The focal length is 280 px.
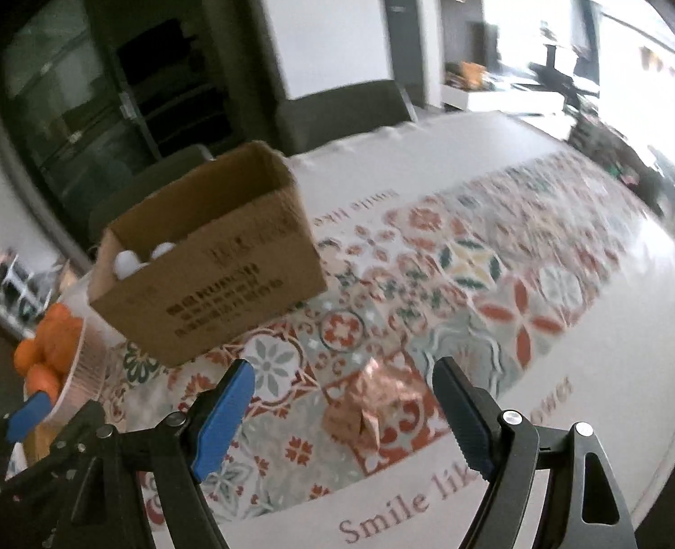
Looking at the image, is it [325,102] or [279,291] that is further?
[325,102]

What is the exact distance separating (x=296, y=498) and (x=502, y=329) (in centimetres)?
27.3

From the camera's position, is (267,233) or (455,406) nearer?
(455,406)

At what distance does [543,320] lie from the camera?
0.842ft

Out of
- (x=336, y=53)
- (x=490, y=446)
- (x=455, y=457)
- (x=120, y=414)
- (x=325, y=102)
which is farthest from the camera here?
(x=336, y=53)

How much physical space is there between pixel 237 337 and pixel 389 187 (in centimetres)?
33.4

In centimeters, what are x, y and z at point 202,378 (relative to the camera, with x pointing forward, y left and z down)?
(28.5, 16.2, 12.2)

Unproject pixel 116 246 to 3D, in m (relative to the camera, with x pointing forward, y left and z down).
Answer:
(0.273, 0.286, -0.039)

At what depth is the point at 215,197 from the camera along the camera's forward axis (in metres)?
0.33

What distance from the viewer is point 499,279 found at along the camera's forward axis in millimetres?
303

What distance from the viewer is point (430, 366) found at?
0.26m

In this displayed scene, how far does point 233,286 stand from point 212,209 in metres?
0.14

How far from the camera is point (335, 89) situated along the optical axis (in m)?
0.60

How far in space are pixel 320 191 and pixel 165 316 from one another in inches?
13.16

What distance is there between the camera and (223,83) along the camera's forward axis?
44.63 inches

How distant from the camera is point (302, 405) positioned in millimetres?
252

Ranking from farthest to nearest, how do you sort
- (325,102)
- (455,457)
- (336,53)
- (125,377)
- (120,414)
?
(336,53) → (325,102) → (125,377) → (120,414) → (455,457)

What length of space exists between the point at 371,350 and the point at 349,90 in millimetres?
650

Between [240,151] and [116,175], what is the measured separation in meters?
1.42

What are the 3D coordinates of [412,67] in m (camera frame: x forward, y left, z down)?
(2.383, -0.815, -2.311)

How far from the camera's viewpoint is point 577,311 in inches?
9.86

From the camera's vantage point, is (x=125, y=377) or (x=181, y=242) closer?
(x=181, y=242)

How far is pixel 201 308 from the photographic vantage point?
0.26 m
